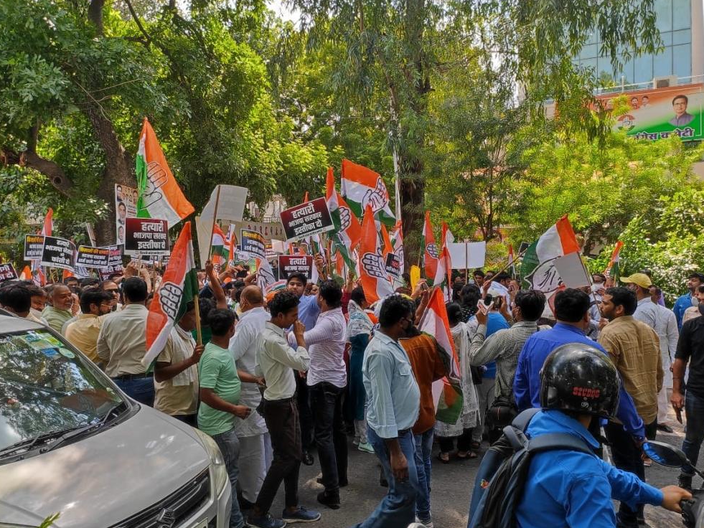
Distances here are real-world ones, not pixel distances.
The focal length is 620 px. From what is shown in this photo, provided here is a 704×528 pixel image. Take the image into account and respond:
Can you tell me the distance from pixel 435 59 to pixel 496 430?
11408mm

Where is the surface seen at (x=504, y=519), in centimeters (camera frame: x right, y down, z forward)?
(50, 83, 201)

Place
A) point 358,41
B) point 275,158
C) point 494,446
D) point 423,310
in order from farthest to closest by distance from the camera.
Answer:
point 275,158 → point 358,41 → point 423,310 → point 494,446

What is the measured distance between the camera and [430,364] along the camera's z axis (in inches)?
177

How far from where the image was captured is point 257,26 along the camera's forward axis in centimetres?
1838

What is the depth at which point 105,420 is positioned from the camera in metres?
3.44

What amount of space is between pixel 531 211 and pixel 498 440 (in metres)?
16.6

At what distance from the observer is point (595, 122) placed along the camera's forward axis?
508 inches

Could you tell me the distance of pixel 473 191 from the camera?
16.6 m

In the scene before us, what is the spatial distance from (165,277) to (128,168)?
47.8ft

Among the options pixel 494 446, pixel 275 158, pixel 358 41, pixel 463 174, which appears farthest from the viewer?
pixel 275 158

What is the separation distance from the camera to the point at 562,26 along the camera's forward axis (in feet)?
30.3

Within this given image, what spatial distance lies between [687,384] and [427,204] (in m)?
12.1

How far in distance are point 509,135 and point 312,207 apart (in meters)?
9.39

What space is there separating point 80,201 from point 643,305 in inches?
513

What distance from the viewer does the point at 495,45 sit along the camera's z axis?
14247 millimetres

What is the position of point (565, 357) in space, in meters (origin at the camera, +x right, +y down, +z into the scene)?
(0.73, 0.32, 2.13)

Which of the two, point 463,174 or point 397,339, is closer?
point 397,339

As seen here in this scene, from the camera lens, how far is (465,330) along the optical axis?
625 cm

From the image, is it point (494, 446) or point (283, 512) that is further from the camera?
point (283, 512)

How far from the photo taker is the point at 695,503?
2.07m

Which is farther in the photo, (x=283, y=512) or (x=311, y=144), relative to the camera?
(x=311, y=144)

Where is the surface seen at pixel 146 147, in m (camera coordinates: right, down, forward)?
(-2.06, -1.17, 6.26)
